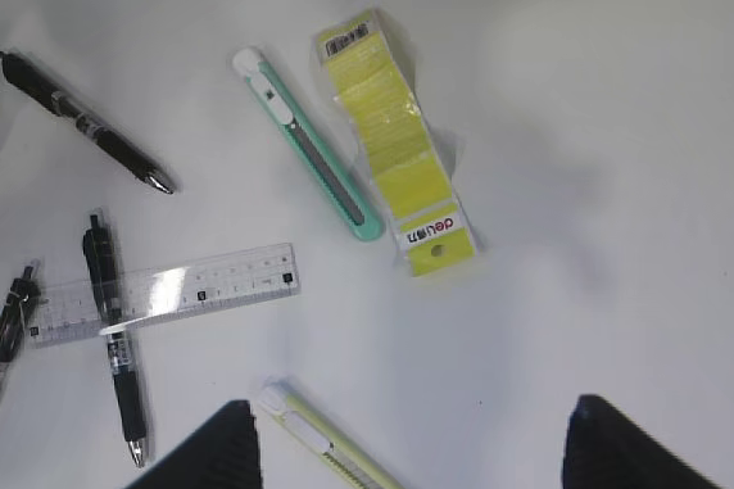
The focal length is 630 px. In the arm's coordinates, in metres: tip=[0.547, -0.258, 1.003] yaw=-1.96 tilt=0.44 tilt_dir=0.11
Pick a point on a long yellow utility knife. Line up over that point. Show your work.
Long yellow utility knife: at (277, 403)
Spot straight below the gripper: (488, 314)
Gap right in the image: about -0.111 m
Gap up in the image: about -0.048 m
Image right, in the arm's axes = (cos(yaw), sin(yaw)) = (cos(-1.96), sin(-1.96)) = (-0.379, -0.925)
Image up, in the arm's axes = (-sin(yaw), cos(yaw)) = (0.925, -0.379)
Move = gap right * image right + gap up * image up = -0.111 * (-0.379, -0.925) + (-0.048) * (0.925, -0.379) = (-0.002, 0.121) m
New position = tip + move = (0.547, -0.258) + (-0.002, 0.121) = (0.545, -0.137) m
Length of the move = sqrt((-0.002)^2 + 0.121^2) = 0.121 m
Already lined up (within 0.02 m)? 0.121 >= 0.02, so no
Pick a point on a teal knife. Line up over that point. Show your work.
Teal knife: at (352, 205)
Spot straight below the gripper: (488, 314)
Gap right in the image: about -0.073 m
Gap up in the image: about 0.057 m
Image right, in the arm's axes = (cos(yaw), sin(yaw)) = (cos(-1.96), sin(-1.96)) = (-0.379, -0.925)
Image up, in the arm's axes = (-sin(yaw), cos(yaw)) = (0.925, -0.379)
Move = gap right * image right + gap up * image up = -0.073 * (-0.379, -0.925) + 0.057 * (0.925, -0.379) = (0.080, 0.046) m
New position = tip + move = (0.547, -0.258) + (0.080, 0.046) = (0.627, -0.212) m
Length of the move = sqrt(0.080^2 + 0.046^2) = 0.092 m
Already lined up (within 0.02 m)? 0.092 >= 0.02, so no
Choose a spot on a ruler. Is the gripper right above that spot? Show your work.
Ruler: at (258, 275)
Spot straight below the gripper: (488, 314)
Gap right in the image: about -0.129 m
Gap up in the image: about 0.020 m
Image right, in the arm's axes = (cos(yaw), sin(yaw)) = (cos(-1.96), sin(-1.96)) = (-0.379, -0.925)
Image up, in the arm's axes = (-sin(yaw), cos(yaw)) = (0.925, -0.379)
Move = gap right * image right + gap up * image up = -0.129 * (-0.379, -0.925) + 0.020 * (0.925, -0.379) = (0.067, 0.112) m
New position = tip + move = (0.547, -0.258) + (0.067, 0.112) = (0.614, -0.146) m
Length of the move = sqrt(0.067^2 + 0.112^2) = 0.131 m
Lined up (within 0.02 m)? 0.131 >= 0.02, so no
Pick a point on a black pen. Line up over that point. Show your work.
Black pen: at (21, 73)
Spot straight below the gripper: (488, 314)
Gap right in the image: about -0.280 m
Gap up in the image: about 0.140 m
Image right, in the arm's axes = (cos(yaw), sin(yaw)) = (cos(-1.96), sin(-1.96)) = (-0.379, -0.925)
Image up, in the arm's axes = (-sin(yaw), cos(yaw)) = (0.925, -0.379)
Move = gap right * image right + gap up * image up = -0.280 * (-0.379, -0.925) + 0.140 * (0.925, -0.379) = (0.236, 0.206) m
New position = tip + move = (0.547, -0.258) + (0.236, 0.206) = (0.783, -0.052) m
Length of the move = sqrt(0.236^2 + 0.206^2) = 0.313 m
Already lined up (within 0.02 m)? 0.313 >= 0.02, so no
